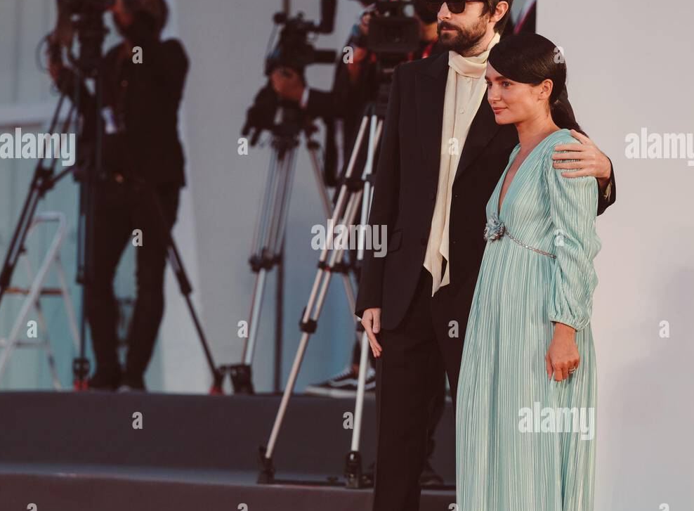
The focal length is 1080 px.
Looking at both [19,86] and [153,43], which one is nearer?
[153,43]

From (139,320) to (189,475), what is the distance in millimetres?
1067

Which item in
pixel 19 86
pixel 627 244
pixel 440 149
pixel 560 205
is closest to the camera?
pixel 560 205

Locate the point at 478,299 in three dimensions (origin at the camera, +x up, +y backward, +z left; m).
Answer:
(-0.09, -2.24, -0.27)

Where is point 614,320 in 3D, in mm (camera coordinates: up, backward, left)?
(-183, -3018, -749)

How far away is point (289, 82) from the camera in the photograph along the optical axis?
4186mm

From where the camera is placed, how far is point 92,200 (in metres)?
4.15

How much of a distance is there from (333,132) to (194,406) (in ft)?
4.25

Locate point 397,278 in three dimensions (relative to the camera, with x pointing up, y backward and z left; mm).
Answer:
(-53, -2468, -116)

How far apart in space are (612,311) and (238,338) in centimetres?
312

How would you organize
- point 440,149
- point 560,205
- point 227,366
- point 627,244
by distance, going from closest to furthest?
point 560,205 < point 440,149 < point 627,244 < point 227,366

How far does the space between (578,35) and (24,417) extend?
7.79ft

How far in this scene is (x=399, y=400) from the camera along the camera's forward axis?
2493 mm

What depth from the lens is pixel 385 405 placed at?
8.19 feet

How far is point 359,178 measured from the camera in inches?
134

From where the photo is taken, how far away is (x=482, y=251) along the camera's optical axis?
96.1 inches

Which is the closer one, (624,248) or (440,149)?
(440,149)

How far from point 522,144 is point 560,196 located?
20 centimetres

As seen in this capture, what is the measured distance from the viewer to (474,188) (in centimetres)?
244

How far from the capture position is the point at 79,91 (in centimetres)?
431

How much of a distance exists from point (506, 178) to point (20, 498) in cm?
197

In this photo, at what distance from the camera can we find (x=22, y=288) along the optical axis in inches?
281
